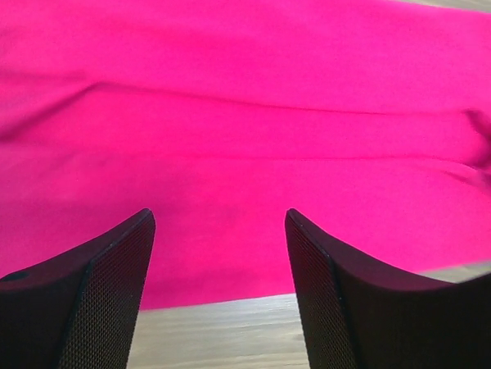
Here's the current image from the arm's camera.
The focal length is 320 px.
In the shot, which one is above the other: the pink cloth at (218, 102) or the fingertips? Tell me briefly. In the shot, the pink cloth at (218, 102) is above the fingertips.
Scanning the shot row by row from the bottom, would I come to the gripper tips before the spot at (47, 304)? No.
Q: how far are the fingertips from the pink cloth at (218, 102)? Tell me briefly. It's 0.111m.
